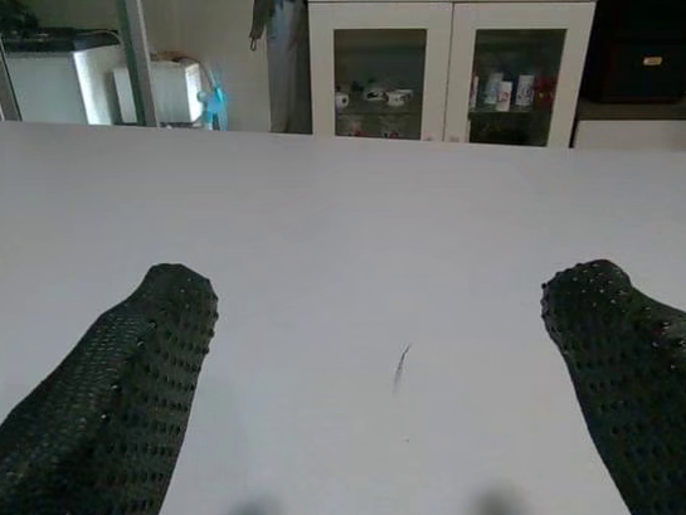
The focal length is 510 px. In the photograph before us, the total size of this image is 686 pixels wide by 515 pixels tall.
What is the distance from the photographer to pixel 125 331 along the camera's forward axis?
0.075 m

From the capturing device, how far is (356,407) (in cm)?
21.9

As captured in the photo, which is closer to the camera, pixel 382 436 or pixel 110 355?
pixel 110 355

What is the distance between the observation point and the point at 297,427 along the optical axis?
0.210m

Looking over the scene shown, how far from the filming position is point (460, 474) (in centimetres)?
18.8

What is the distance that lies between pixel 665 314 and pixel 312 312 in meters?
0.222

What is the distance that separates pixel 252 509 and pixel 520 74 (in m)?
1.306

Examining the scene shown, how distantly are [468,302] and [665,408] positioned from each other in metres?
0.224

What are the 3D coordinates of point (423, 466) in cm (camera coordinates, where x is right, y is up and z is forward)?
(3.0, -7.8, 19.1)

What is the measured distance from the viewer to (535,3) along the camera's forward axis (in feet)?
3.716

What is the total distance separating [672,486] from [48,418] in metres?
0.082

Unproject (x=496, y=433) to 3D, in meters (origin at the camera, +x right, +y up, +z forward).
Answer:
(0.061, -0.070, 0.204)

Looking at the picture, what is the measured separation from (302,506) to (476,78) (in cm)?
124.9

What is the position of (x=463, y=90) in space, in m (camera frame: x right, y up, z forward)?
(0.293, 0.406, 1.234)

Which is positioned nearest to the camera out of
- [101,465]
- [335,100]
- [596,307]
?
[101,465]

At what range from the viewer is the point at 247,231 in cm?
39.3

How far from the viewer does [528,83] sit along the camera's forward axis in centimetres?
127.4

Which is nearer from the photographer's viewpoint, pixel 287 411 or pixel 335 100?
pixel 287 411

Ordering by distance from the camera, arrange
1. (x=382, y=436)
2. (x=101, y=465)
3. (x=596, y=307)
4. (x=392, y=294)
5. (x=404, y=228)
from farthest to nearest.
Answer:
(x=404, y=228)
(x=392, y=294)
(x=382, y=436)
(x=596, y=307)
(x=101, y=465)

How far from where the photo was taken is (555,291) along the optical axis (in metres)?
0.103

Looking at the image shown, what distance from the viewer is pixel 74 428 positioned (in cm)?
6.1

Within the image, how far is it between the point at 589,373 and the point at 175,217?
1.244 feet

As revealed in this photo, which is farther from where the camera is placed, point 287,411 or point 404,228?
point 404,228
